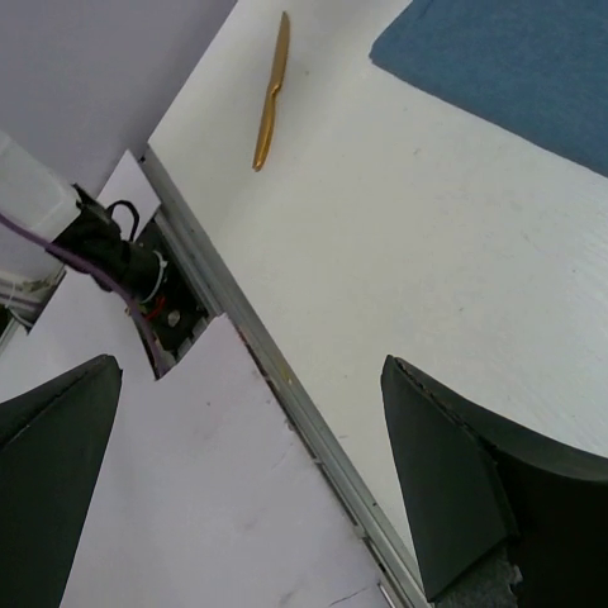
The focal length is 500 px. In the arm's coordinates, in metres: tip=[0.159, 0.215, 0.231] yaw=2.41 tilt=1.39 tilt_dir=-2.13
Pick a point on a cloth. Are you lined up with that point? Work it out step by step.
Cloth: at (576, 76)
Going straight down, the gripper lands at: (503, 454)
Error right in the image ≈ 0.095 m
Error up in the image ≈ 0.234 m
Image right, in the arm's axes = (cos(yaw), sin(yaw)) = (cos(2.41), sin(2.41)) = (-0.744, 0.668)
Image up, in the arm's axes = (-sin(yaw), cos(yaw)) = (-0.668, -0.744)
Move = error right * image right + error up * image up = 0.095 * (-0.744, 0.668) + 0.234 * (-0.668, -0.744) = (-0.227, -0.111) m
Target = tip + move = (0.159, 0.215) + (-0.227, -0.111) = (-0.068, 0.104) m
Distance to move = sqrt((-0.227)^2 + (-0.111)^2) = 0.253 m
Lined up (within 0.02 m)? 0.253 >= 0.02, so no
